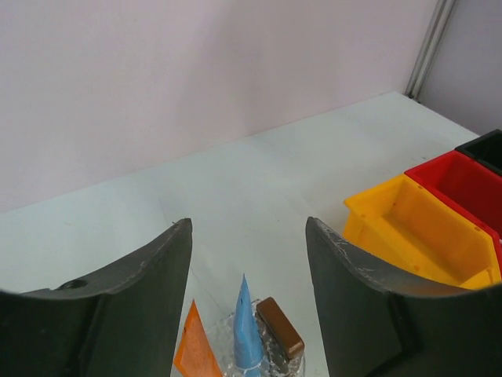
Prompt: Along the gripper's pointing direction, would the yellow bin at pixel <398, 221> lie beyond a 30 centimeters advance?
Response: no

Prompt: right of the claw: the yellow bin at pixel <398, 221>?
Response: yes

